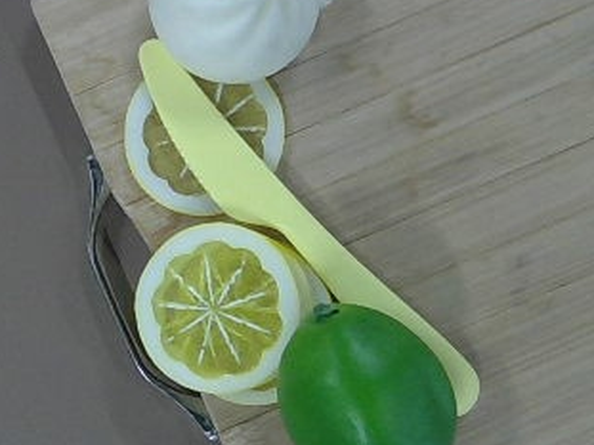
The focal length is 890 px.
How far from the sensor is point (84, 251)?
1.093ft

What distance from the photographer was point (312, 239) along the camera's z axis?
12.62 inches

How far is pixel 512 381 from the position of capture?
1.115ft

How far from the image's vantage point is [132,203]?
1.059ft

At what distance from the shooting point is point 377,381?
0.925ft

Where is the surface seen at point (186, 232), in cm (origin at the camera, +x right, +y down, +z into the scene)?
(-3.9, 0.3, 30.8)

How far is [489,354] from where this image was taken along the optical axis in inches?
13.35

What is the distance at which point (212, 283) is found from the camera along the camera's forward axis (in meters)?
0.31

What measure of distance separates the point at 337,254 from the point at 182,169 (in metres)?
0.06

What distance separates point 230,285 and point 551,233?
0.12 m

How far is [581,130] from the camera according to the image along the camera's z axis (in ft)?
1.13

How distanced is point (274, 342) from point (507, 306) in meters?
0.09

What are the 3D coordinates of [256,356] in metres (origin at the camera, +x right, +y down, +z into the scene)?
(-0.014, 0.047, 0.311)

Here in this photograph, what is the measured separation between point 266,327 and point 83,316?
7.4 cm

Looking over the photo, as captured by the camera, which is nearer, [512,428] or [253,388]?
[253,388]

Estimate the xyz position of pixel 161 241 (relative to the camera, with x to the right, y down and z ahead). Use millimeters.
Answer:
(-50, 7, 324)

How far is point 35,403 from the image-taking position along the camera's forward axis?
33.1 centimetres

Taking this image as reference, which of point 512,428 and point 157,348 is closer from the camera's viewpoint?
point 157,348

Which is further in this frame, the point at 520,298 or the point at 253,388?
the point at 520,298

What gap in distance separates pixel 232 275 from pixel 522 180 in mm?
114

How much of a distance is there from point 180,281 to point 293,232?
44 mm
